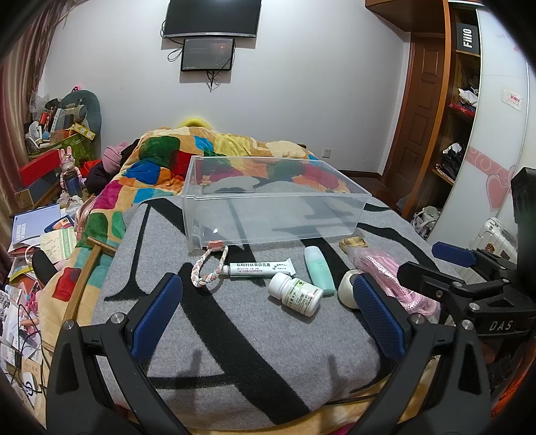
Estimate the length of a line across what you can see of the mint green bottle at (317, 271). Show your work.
Physical size ≈ 2.5 cm
Opposite edges: (308, 274), (329, 268)
Apparent size = √((329 - 308)² + (274 - 268)²) = 22 px
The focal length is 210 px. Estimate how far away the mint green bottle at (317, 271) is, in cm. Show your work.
Distance = focal length × physical size / apparent size = 210 × 2.5 / 22 = 23.9 cm
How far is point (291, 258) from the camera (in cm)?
25.3
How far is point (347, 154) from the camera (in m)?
2.132
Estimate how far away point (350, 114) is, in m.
1.844
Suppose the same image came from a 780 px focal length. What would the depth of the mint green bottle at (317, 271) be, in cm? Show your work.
Distance = focal length × physical size / apparent size = 780 × 2.5 / 22 = 88.6 cm
